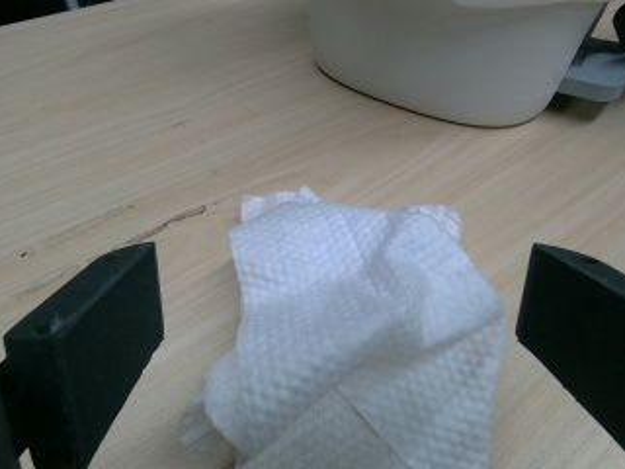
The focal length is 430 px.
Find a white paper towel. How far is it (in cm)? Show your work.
Location: (399, 395)
Endpoints: (241, 323), (500, 357)
Span in the image = √((500 − 241)² + (357 − 323)²) = 261 px
True span ≈ 8.7 cm
Depth = focal length × true span ÷ span in the image = 430 × 8.7 ÷ 261 = 14.3 cm
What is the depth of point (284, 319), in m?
0.13
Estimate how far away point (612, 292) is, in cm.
7.4
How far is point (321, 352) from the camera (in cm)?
11.3
